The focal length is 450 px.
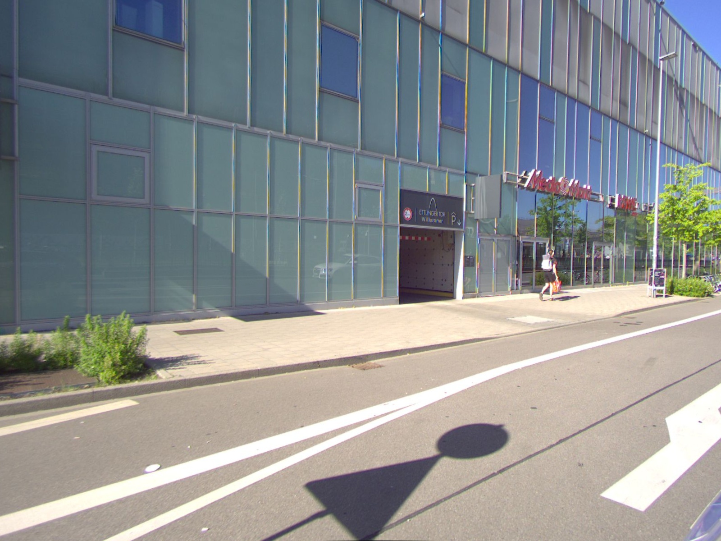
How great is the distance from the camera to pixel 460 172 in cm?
1629

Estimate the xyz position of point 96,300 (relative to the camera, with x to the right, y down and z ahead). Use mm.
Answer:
(-5432, 579, 9478)

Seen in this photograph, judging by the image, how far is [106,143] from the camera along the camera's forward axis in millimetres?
9435

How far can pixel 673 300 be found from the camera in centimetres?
1755

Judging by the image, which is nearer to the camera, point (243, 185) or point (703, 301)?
point (243, 185)

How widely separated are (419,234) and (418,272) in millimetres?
1605

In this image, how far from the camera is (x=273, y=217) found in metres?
11.8

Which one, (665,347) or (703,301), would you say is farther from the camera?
(703,301)

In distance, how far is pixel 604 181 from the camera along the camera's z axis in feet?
77.0

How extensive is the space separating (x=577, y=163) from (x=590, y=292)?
640 cm

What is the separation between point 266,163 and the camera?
38.1 ft

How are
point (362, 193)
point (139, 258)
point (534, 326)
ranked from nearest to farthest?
1. point (139, 258)
2. point (534, 326)
3. point (362, 193)

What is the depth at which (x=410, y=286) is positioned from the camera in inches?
777

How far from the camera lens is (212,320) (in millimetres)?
10321

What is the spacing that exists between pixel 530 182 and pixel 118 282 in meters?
15.7

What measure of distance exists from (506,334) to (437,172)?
721cm

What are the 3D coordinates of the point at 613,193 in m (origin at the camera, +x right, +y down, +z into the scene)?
(13.96, -4.07, 23.98)

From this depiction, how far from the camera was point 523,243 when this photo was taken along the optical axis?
746 inches

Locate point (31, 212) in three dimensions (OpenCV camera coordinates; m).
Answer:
(-6.23, -1.07, 8.77)

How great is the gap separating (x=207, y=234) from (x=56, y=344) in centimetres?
491

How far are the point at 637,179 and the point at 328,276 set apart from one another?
22.8 metres

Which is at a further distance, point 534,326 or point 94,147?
point 534,326

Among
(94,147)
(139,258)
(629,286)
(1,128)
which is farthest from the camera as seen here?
(629,286)
